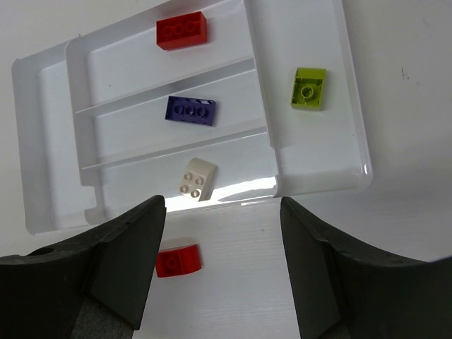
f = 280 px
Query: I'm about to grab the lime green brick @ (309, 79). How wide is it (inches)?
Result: 1.2 in.
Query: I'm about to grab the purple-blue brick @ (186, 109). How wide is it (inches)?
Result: 1.2 in.
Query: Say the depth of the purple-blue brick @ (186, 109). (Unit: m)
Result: 0.356 m.
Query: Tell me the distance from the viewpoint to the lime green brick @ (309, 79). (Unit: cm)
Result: 30.2 cm.
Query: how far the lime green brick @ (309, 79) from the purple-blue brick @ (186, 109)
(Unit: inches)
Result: 6.1 in.
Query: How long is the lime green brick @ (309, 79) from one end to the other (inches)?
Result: 1.8 in.
